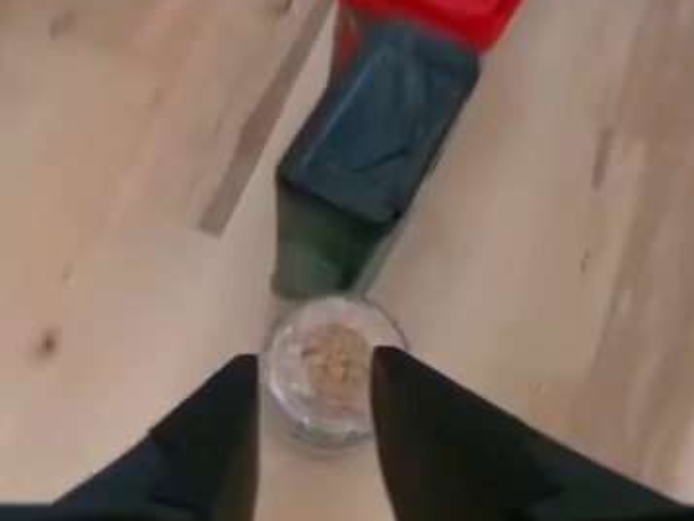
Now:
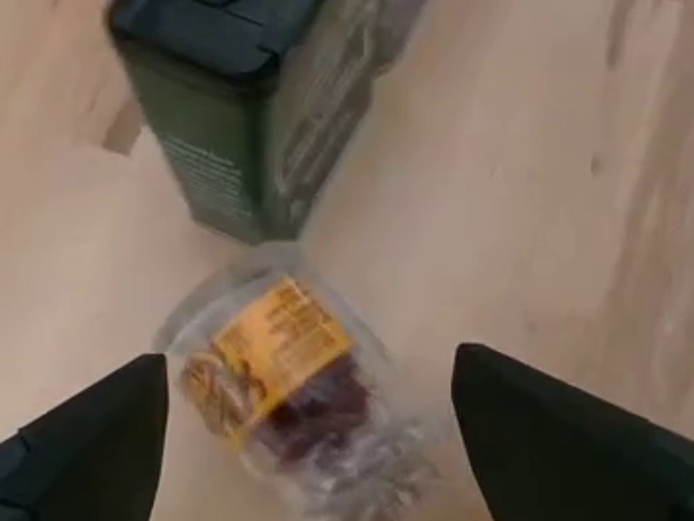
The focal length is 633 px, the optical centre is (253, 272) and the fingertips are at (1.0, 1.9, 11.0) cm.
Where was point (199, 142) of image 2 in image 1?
[317, 251]
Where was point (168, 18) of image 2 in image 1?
[323, 177]
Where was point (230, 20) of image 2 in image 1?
[367, 184]
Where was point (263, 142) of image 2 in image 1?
[369, 260]
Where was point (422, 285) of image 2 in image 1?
[451, 349]
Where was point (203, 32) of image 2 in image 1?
[348, 190]
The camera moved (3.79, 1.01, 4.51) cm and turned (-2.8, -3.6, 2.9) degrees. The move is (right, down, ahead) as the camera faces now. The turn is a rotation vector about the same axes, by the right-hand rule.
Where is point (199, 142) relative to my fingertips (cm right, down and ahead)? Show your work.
Same point in image 1: (317, 251)
Lens distortion: small
Without the rotation = (317, 251) rotated by (2.8, 3.6, -2.9) degrees = (356, 215)
Parallax in x = 356 - 199 = 157 px
Pixels from centre = 356 - 253 = 103 px
Depth = (focal length * move right - pixels from centre * move ahead) / parallax = (633 * 3.79 - 103 * 4.51) / 157 = (2399.07 - 464.53) / 157 = 1934.54 / 157 = 12.3 cm
Right of the camera = (x - centre x) * depth / focal length = (199 - 253) * 12.3 / 633 = -1.0 cm
Down from the camera = (y - centre y) * depth / focal length = (142 - 272) * 12.3 / 633 = -2.5 cm
From the fingertips = (right, down, depth) - fingertips = (-1.0, -2.5, 12.3) - (1.0, 1.9, 11.0) = (-2.0, -4.4, 1.3) cm
Would closing now pinch that exact spot? no
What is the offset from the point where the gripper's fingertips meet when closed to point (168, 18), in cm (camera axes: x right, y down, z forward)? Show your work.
Same point in image 1: (323, 177)
Lens distortion: small
Without the rotation = (323, 177) rotated by (2.8, 3.6, -2.9) degrees = (359, 140)
Parallax in x = 359 - 168 = 191 px
Pixels from centre = 359 - 253 = 106 px
Depth = (focal length * move right - pixels from centre * move ahead) / parallax = (633 * 3.79 - 106 * 4.51) / 191 = (2399.07 - 478.06) / 191 = 1921.01 / 191 = 10.1 cm
Right of the camera = (x - centre x) * depth / focal length = (168 - 253) * 10.1 / 633 = -1.4 cm
Down from the camera = (y - centre y) * depth / focal length = (18 - 272) * 10.1 / 633 = -4.1 cm
From the fingertips = (right, down, depth) - fingertips = (-1.4, -4.1, 10.1) - (1.0, 1.9, 11.0) = (-2.4, -6.0, -0.9) cm
Would closing now pinch that exact spot? no
